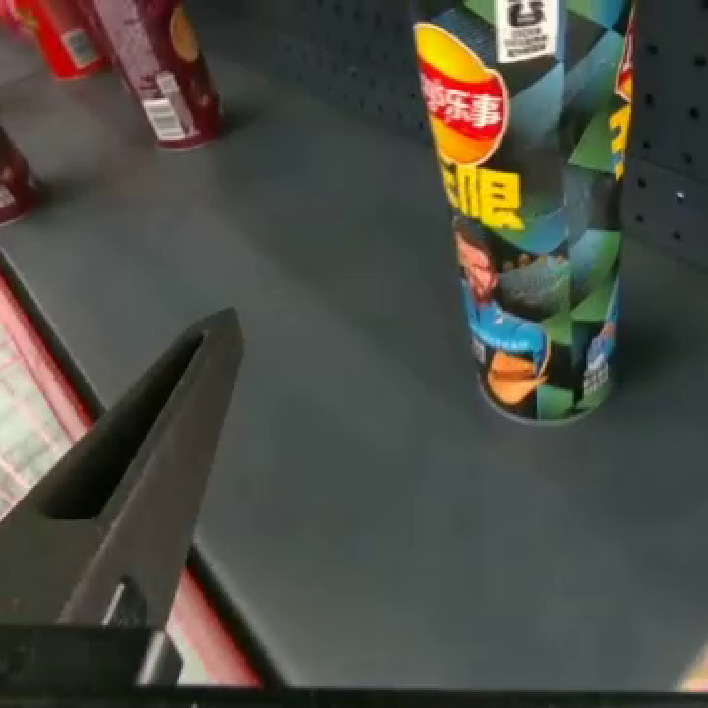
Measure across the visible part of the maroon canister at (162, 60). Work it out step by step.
True size ~ 6.1 cm
Edge pixels: (129, 79), (196, 42)
Apparent size = sqrt((196 - 129)**2 + (79 - 42)**2) = 77 px
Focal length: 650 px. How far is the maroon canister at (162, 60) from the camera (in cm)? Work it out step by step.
Depth = focal length * true size / apparent size = 650 * 6.1 / 77 = 51.5 cm
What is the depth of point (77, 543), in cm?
7.1
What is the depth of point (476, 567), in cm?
26.4
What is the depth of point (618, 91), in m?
0.20
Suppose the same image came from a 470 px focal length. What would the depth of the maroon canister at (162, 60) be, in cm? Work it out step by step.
Depth = focal length * true size / apparent size = 470 * 6.1 / 77 = 37.2 cm
